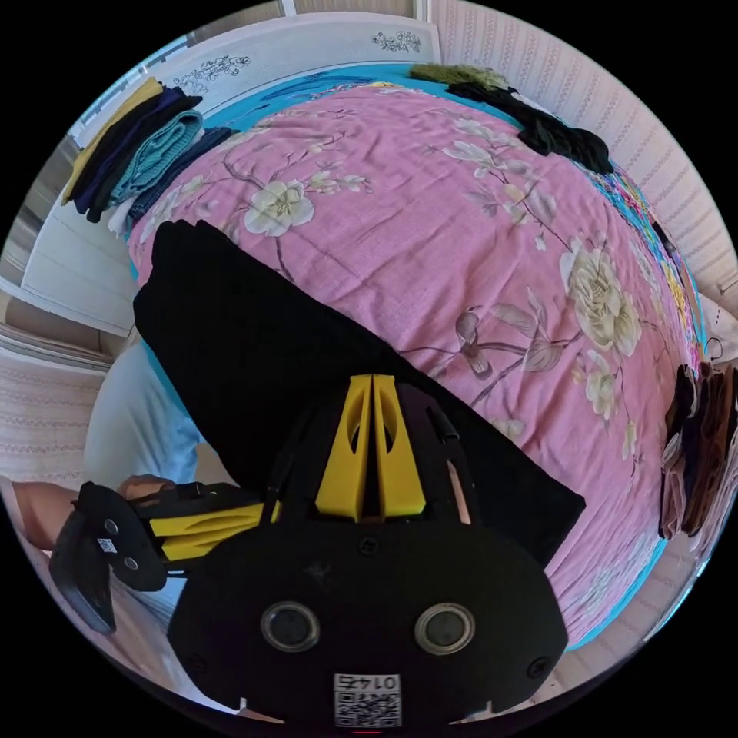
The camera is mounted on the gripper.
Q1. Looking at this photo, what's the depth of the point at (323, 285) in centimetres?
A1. 18.4cm

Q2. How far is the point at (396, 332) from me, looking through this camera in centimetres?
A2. 17.8cm

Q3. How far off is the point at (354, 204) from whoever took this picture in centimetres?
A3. 19.2cm

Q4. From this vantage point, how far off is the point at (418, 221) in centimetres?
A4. 19.2cm

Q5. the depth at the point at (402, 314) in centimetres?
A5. 17.9cm

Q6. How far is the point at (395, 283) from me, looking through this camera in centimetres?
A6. 18.2cm

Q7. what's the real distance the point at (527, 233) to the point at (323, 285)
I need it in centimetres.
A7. 26.4cm

